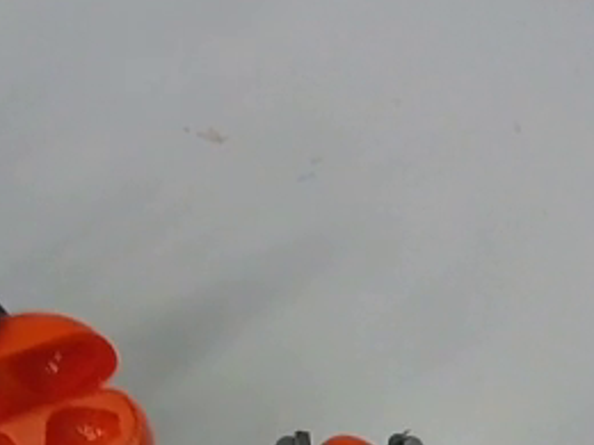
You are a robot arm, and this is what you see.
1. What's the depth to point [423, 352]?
393 mm
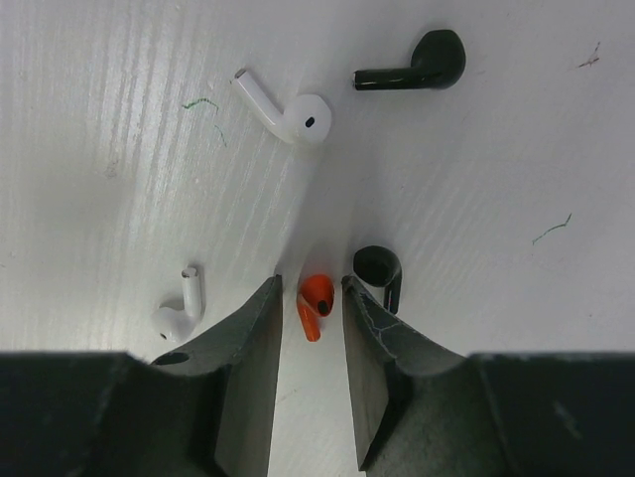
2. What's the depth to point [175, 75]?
117 mm
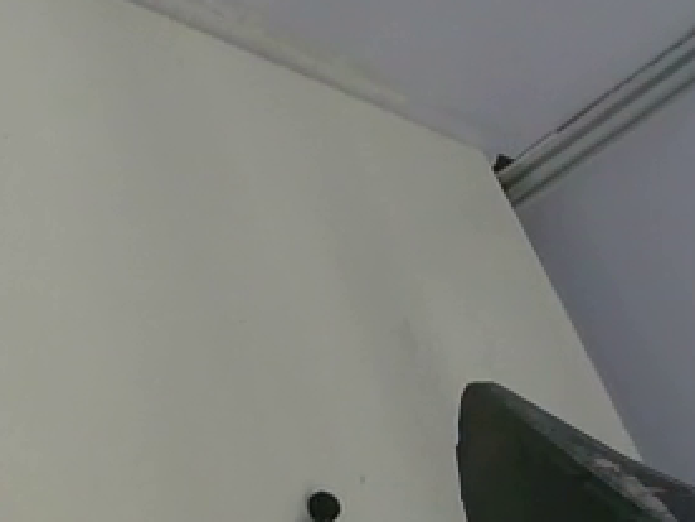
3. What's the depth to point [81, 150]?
513 mm
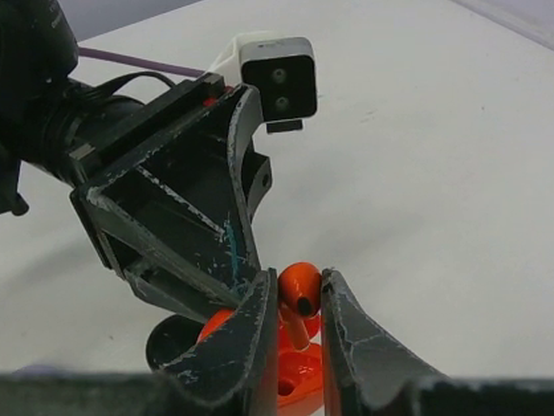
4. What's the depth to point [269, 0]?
696 mm
